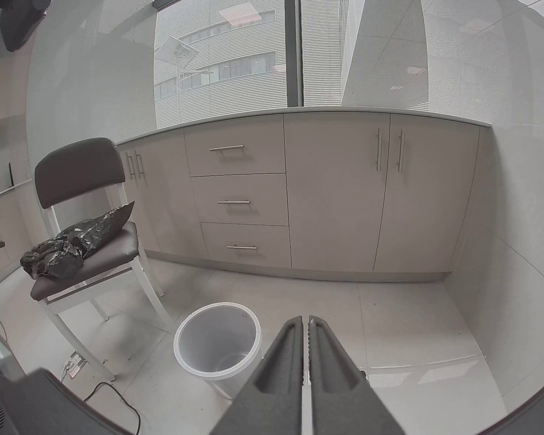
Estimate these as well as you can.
Operator: Guess how far the point at [290, 136] is from the lens. Answer in inches.
Robot: roughly 26.0 inches
Operator: Guess how far the point at [410, 132] is from the lens. Answer in inches.
Robot: roughly 20.7 inches
Operator: Guess how far the point at [256, 267] is from the lens. Answer in inches.
Robot: roughly 40.3 inches
Operator: Guess how far the point at [416, 181] is from the lens. Answer in inches.
Robot: roughly 22.8 inches
Operator: Guess how far the point at [346, 305] is from the lens. Answer in inches.
Robot: roughly 30.0 inches
Operator: Guess how far the point at [286, 282] is from the lens. Answer in inches.
Robot: roughly 37.8 inches
Operator: What's the depth to the point at [179, 146]? Answer in inches.
Robot: roughly 31.9 inches
